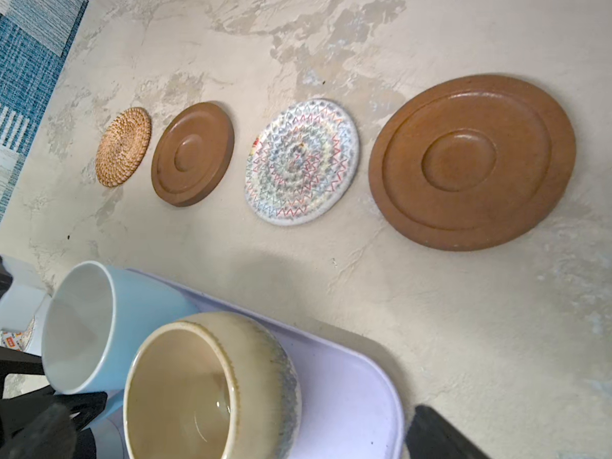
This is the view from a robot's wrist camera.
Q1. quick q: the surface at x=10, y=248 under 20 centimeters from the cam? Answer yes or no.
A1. No.

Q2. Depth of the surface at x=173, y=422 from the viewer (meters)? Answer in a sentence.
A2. The surface at x=173, y=422 is at a depth of 0.210 meters.

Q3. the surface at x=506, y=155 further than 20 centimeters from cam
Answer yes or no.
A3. Yes.

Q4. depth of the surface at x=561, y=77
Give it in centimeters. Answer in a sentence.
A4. The surface at x=561, y=77 lies at roughly 24.7 centimeters from the camera.

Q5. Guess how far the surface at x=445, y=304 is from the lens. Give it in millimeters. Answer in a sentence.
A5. The surface at x=445, y=304 lies at roughly 234 millimeters from the camera.

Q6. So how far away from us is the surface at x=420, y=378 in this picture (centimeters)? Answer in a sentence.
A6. The depth of the surface at x=420, y=378 is 22.7 centimeters.

